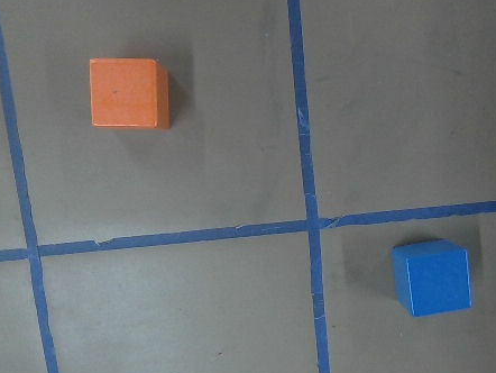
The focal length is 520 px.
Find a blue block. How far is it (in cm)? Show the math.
Pixel: (432, 276)
Edges: (426, 241), (438, 312)
Size in the image = √((438 - 426)² + (312 - 241)²) = 72 px
Real size ≈ 6.2 cm
Distance = focal length · real size / size in the image = 520 · 6.2 / 72 = 44.8 cm
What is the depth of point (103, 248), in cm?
45.6
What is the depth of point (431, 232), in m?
0.454
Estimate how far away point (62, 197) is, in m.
0.448
